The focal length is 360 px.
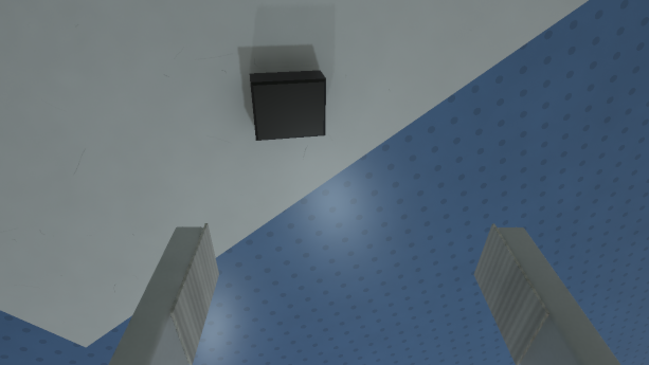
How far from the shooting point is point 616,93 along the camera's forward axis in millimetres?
277

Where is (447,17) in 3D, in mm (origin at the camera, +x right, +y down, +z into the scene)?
(75, -101, 220)

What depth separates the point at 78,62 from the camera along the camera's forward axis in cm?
19.3

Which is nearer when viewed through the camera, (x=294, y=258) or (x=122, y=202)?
(x=122, y=202)

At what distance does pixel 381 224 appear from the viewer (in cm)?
30.1

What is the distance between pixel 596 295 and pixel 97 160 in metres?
0.531

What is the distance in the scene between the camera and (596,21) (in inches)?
9.53

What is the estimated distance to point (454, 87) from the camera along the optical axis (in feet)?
0.809

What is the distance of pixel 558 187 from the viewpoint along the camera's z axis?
320 mm

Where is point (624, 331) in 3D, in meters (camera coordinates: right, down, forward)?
(0.409, 0.204, 0.495)

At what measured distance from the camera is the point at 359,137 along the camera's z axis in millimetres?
252

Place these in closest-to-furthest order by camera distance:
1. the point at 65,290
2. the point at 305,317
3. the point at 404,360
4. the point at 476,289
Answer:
the point at 65,290, the point at 305,317, the point at 476,289, the point at 404,360

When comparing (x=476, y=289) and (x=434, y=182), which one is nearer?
(x=434, y=182)

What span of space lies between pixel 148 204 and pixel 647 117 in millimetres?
395

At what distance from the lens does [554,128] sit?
0.929ft

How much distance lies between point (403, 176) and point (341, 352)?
0.737 feet

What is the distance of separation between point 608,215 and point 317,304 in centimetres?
29.6
